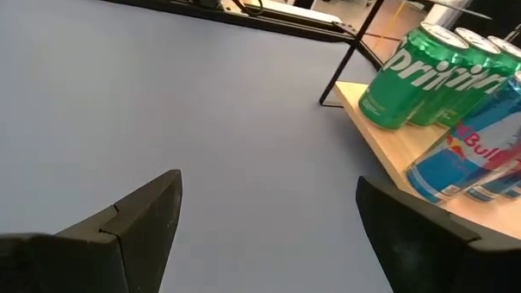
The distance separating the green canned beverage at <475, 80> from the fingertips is 341 mm.
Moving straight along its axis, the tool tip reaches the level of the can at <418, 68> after 214 mm.
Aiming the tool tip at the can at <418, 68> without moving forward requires 173 mm right and 22 mm up.
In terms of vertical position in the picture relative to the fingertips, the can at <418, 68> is further up.
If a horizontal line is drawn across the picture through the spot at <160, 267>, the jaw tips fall above it.
